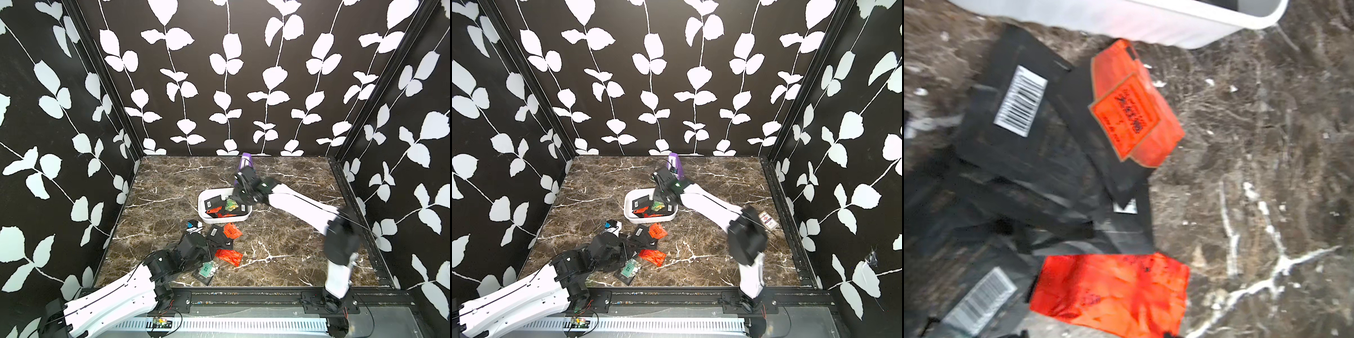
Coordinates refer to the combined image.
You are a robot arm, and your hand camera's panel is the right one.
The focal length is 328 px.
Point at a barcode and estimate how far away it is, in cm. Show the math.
Location: (1020, 103)
Edges: (1009, 130), (1034, 73)
Size in pixels = √((1034 − 1009)² + (130 − 73)²) = 62 px
Actual size ≈ 3.3 cm
Depth = focal length × actual size / size in pixels = 328 × 3.3 / 62 = 17.5 cm
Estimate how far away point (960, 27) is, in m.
0.175
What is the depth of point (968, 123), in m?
0.155
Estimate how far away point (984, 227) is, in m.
0.165
